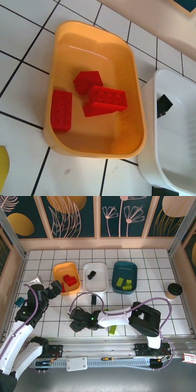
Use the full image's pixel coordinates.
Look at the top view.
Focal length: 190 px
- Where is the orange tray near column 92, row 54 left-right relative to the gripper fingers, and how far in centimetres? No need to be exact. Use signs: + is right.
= -2
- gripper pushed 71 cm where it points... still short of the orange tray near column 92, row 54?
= Nope
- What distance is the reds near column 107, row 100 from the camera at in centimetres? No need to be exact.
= 32
